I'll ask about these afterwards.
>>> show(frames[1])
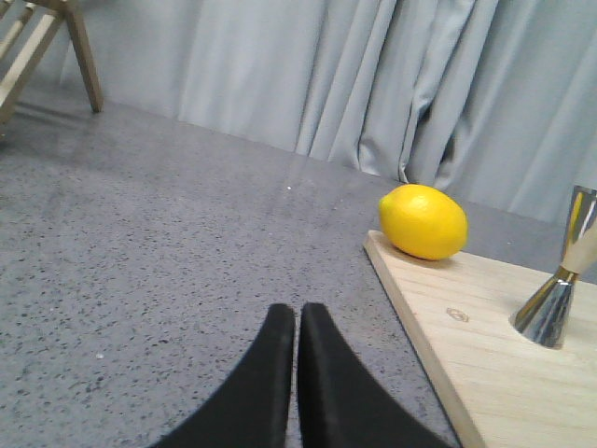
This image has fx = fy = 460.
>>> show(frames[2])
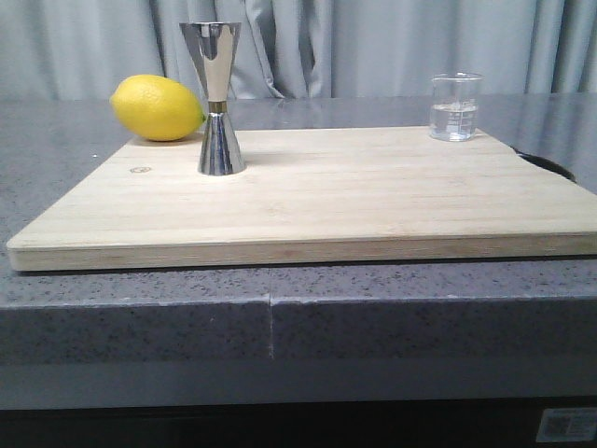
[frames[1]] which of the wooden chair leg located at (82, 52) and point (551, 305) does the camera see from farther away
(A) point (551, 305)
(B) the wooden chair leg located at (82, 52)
(B) the wooden chair leg located at (82, 52)

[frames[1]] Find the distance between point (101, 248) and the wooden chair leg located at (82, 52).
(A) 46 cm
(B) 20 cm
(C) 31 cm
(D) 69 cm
(C) 31 cm

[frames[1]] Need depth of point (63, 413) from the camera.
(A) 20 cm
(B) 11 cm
(A) 20 cm

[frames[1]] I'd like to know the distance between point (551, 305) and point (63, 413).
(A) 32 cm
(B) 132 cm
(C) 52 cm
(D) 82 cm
(A) 32 cm

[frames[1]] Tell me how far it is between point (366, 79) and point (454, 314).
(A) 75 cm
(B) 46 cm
(B) 46 cm

